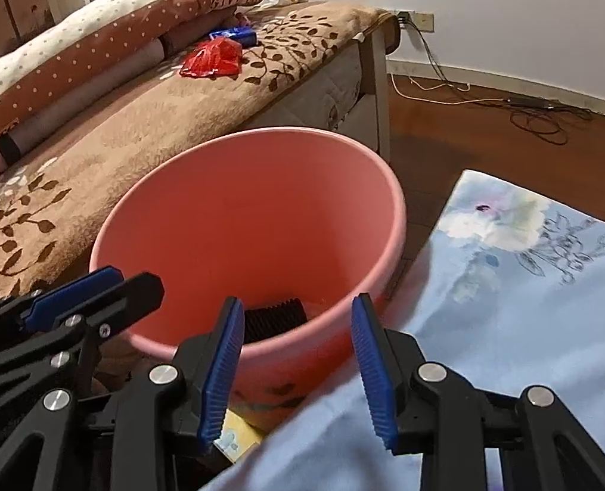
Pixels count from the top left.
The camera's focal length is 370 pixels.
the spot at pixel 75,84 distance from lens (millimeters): 446
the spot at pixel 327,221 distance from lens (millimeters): 332
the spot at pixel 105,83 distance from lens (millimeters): 501
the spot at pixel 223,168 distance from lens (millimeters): 328
